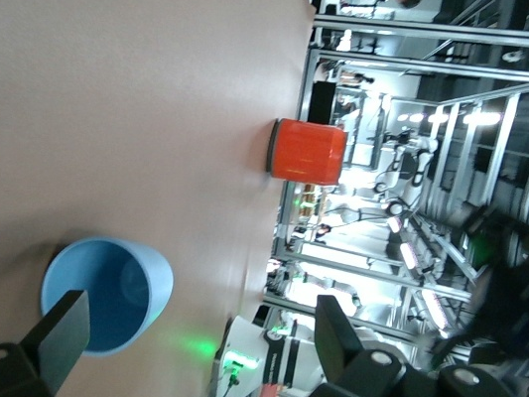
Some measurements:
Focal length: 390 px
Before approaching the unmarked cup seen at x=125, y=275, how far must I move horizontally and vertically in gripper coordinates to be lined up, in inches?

Left by 3.2in; down by 2.0in.

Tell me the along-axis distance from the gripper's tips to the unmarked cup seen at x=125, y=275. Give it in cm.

Roughly 18.3cm.

